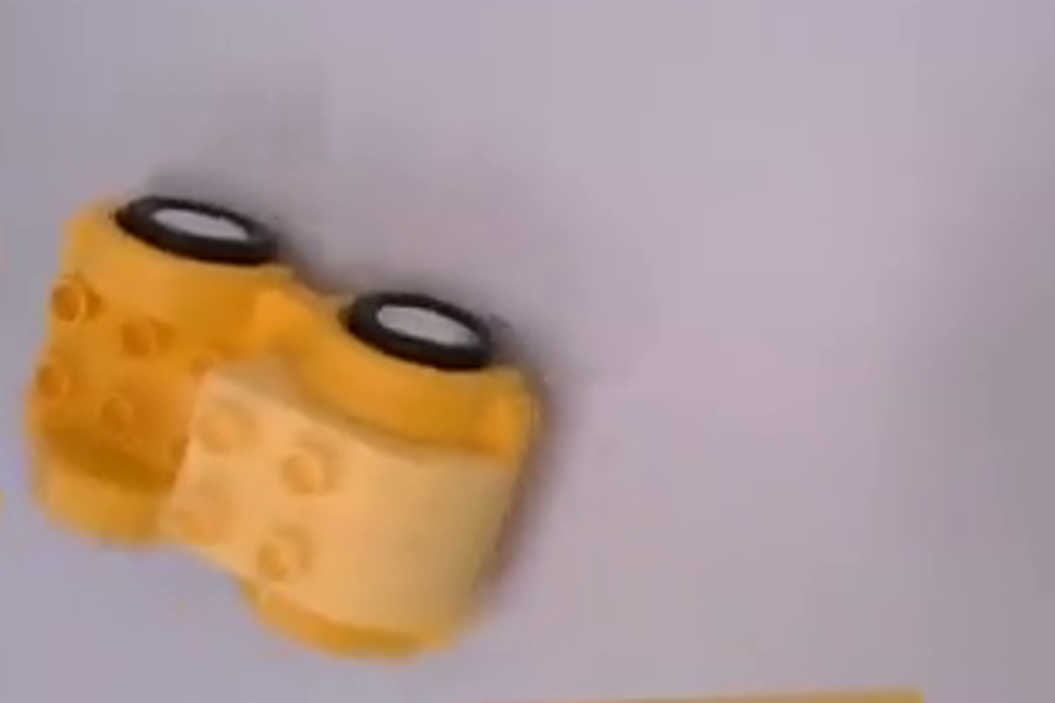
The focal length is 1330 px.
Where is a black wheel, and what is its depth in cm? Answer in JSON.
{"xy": [191, 228], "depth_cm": 24.1}
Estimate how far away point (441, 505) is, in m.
0.217
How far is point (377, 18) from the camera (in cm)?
23.8
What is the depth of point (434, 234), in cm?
24.2
